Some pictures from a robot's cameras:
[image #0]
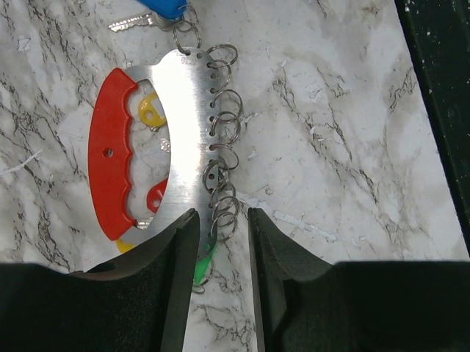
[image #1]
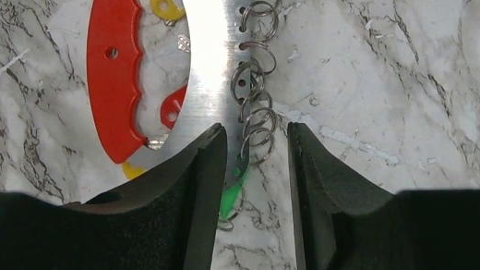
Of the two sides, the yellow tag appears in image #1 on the left.
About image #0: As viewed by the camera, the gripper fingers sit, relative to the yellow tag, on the right.
